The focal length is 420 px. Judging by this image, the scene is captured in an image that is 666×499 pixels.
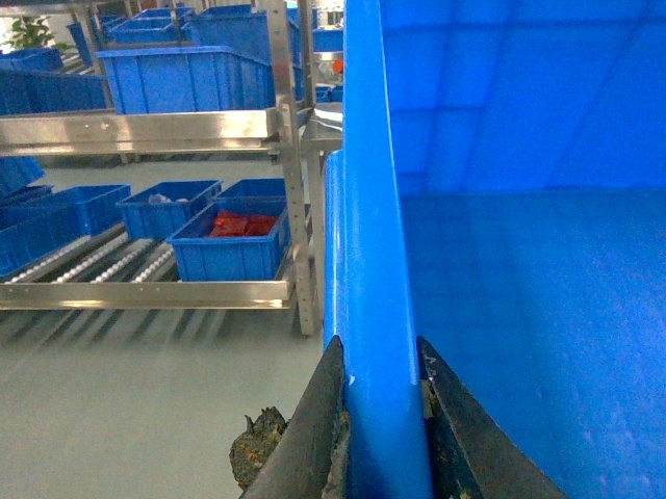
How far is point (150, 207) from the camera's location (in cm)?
183.5

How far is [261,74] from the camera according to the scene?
1259mm

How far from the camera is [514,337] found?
256mm

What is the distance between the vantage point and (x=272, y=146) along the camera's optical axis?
1.149 meters

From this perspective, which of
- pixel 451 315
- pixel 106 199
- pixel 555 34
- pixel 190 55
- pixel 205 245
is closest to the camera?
pixel 555 34

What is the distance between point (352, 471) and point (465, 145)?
0.246m

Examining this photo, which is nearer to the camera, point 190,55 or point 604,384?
point 604,384

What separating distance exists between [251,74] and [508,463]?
1.292 meters

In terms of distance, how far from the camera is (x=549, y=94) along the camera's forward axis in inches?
9.34

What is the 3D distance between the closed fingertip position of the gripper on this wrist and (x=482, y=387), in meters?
0.164

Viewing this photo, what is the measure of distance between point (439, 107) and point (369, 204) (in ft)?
0.537

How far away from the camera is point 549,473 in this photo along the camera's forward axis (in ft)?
0.695

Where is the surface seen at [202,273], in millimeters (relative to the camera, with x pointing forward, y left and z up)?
(1418, 470, -49)

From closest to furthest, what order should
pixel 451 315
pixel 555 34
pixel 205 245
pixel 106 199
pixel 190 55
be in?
pixel 555 34, pixel 451 315, pixel 190 55, pixel 205 245, pixel 106 199

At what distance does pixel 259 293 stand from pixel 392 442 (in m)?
1.360

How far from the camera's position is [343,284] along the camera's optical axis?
107 mm

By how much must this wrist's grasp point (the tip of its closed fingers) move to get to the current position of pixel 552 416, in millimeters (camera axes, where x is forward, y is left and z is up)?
(129, -106, -63)

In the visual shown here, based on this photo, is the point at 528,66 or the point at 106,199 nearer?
the point at 528,66

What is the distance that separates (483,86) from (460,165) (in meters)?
0.071

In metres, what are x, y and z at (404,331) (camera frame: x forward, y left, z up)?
(0.089, -0.013, -0.015)

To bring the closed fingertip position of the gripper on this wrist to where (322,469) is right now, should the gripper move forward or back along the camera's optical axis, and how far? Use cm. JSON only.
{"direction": "back", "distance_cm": 3.3}

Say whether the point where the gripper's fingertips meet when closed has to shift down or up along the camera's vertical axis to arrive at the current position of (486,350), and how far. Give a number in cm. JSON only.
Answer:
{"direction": "down", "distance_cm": 3.2}

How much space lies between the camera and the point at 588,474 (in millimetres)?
211

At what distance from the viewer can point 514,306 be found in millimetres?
267

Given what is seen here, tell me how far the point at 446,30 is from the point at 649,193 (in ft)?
0.710

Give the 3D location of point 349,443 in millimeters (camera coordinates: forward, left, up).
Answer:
(78, -1, -34)
